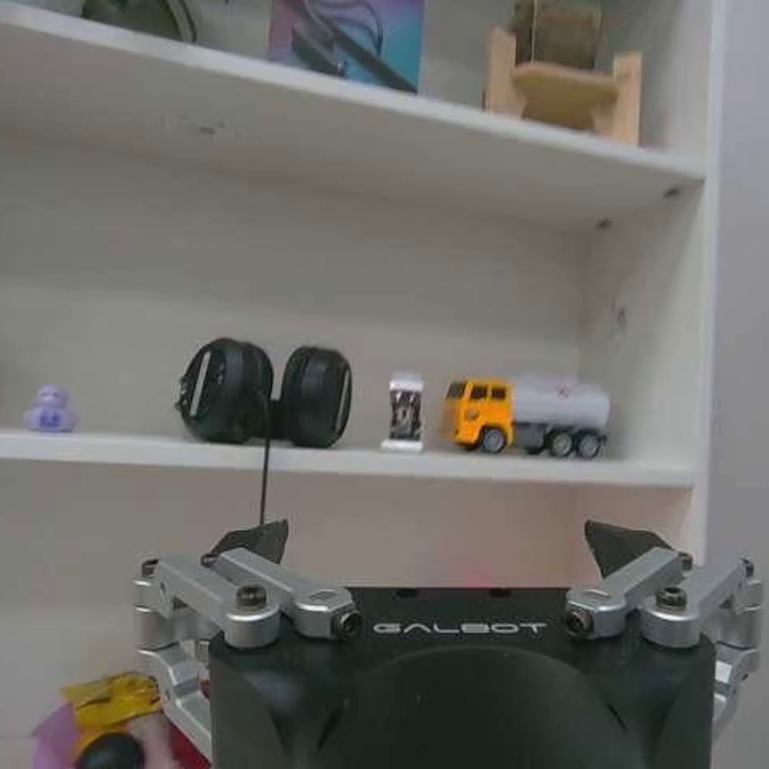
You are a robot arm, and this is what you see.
Prompt: Looking at the yellow toy truck at (x=537, y=415), how wide is it? Use centimeters. Spell it out.
Response: nine centimetres

Prompt: Need to know how long the yellow toy truck at (x=537, y=415) is before moving on. Use centimeters. Spell it out.
Response: twenty centimetres

Prompt: distance camera the yellow toy truck at (x=537, y=415)
Use centimeters. Spell it out.
Response: seventy-four centimetres

